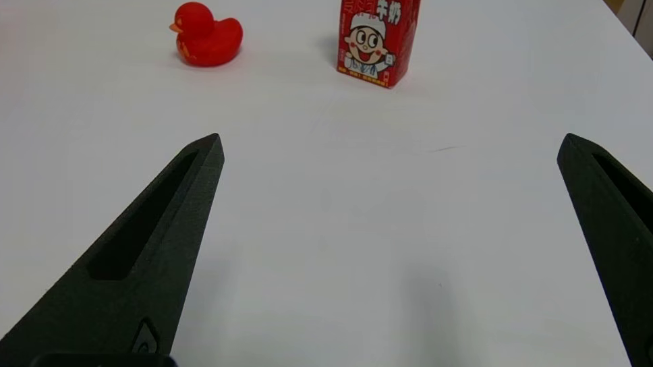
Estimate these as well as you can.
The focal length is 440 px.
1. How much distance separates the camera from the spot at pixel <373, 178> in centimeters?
About 26.3 cm from the camera.
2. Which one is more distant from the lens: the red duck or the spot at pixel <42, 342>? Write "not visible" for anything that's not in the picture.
Looks like the red duck.
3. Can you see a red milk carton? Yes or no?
Yes
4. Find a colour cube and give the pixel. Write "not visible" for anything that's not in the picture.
not visible
